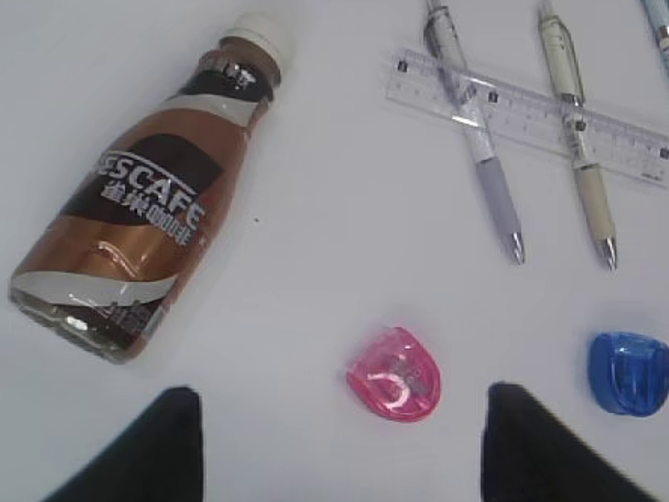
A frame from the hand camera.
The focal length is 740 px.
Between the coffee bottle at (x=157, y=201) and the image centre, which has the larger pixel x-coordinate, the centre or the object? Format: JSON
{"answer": "the centre"}

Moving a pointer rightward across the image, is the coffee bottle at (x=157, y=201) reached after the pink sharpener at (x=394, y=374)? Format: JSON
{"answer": "no"}

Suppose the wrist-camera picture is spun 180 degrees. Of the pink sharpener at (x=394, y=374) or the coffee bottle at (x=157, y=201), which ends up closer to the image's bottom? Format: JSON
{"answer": "the coffee bottle"}

